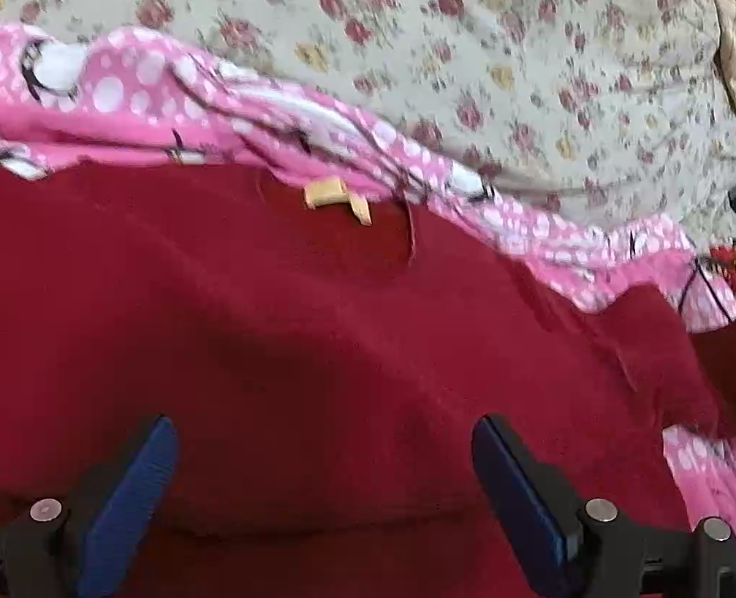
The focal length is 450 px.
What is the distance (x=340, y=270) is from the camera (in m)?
0.243

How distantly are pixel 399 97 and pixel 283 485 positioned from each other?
0.289 meters

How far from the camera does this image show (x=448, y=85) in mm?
339

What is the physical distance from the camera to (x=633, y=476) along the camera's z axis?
20.9cm

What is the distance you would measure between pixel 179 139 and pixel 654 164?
1.683 feet

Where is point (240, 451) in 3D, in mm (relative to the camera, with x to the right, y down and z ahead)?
(-42, 51, 139)

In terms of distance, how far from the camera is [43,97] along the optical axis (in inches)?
7.94

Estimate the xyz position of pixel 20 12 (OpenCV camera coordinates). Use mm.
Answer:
(-241, -208, 198)

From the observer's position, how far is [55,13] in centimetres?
21.0

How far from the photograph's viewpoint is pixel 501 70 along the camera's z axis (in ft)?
1.180

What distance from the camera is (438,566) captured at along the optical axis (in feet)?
0.444

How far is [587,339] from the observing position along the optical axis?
300 millimetres

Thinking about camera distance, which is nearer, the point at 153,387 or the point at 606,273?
the point at 153,387

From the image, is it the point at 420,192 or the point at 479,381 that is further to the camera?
the point at 420,192

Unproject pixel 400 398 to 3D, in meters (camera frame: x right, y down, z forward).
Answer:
(0.014, 0.041, 0.182)

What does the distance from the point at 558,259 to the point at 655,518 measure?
0.859ft

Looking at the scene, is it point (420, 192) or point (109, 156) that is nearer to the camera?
point (109, 156)

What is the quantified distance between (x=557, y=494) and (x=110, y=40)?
0.995 ft

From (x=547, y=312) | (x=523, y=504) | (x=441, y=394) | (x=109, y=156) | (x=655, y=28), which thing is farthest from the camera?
(x=655, y=28)

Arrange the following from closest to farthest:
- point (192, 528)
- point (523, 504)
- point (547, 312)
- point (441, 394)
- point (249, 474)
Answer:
point (523, 504), point (192, 528), point (249, 474), point (441, 394), point (547, 312)

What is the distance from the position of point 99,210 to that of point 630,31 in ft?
1.861

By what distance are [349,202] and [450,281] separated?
0.084 metres

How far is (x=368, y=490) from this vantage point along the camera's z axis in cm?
14.7
